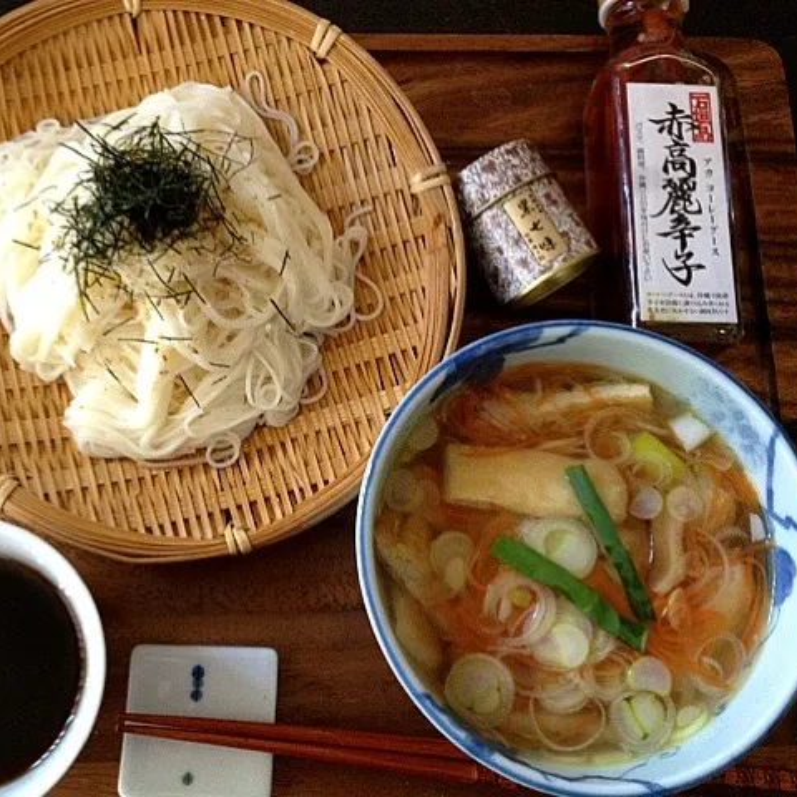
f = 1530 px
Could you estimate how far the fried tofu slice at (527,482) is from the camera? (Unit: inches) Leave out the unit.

18.6

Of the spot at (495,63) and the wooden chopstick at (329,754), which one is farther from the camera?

spot at (495,63)

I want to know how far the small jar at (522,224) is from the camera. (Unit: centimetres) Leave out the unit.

52.5

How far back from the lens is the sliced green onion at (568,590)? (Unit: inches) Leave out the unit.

18.3

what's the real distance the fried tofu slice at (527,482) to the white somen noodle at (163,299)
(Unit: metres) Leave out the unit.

0.145

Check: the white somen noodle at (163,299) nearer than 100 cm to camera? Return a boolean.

true

